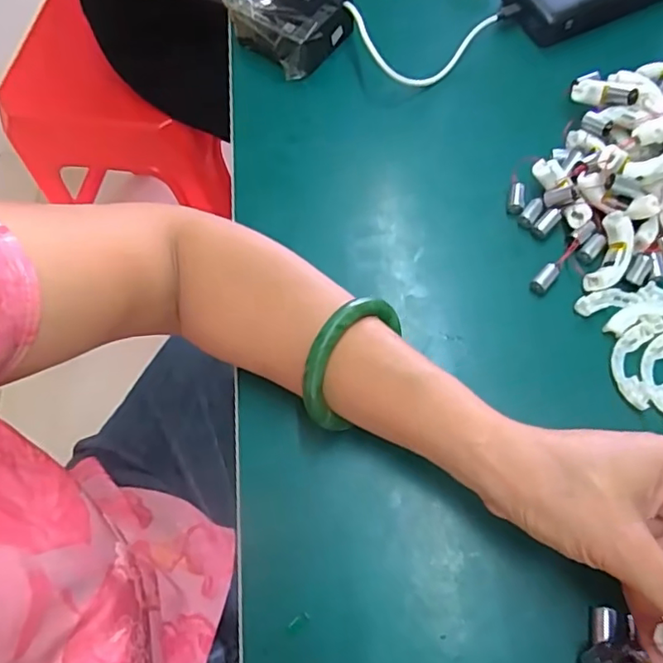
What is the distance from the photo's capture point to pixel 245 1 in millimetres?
464

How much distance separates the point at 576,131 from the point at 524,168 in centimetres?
5.2

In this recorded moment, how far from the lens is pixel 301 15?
1.472ft

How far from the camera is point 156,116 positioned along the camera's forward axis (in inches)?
32.45

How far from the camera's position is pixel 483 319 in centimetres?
37.7

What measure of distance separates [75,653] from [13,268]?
16.1 centimetres

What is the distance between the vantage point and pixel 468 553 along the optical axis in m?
0.315

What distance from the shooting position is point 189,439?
518 mm

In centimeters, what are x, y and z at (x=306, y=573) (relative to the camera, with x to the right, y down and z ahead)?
(-1.4, 13.8, 31.9)

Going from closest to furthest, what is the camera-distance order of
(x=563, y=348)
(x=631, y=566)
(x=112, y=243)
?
(x=631, y=566) < (x=112, y=243) < (x=563, y=348)

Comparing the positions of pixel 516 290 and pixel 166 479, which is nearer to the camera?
pixel 516 290

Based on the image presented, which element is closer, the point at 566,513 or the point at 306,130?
the point at 566,513

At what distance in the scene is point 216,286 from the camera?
315mm

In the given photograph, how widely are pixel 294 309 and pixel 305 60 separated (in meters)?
0.250

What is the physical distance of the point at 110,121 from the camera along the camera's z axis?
830 millimetres

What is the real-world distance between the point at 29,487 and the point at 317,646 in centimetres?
17.0

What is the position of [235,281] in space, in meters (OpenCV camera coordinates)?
(-0.053, -0.028, 0.316)

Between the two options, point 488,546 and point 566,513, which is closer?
point 566,513

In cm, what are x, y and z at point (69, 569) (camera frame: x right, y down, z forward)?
(-11.1, 10.1, 24.2)

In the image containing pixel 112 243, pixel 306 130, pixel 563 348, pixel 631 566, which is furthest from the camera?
pixel 306 130

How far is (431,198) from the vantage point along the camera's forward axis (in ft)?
1.364

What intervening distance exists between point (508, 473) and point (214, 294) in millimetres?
181

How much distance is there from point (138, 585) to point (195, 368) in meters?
0.284
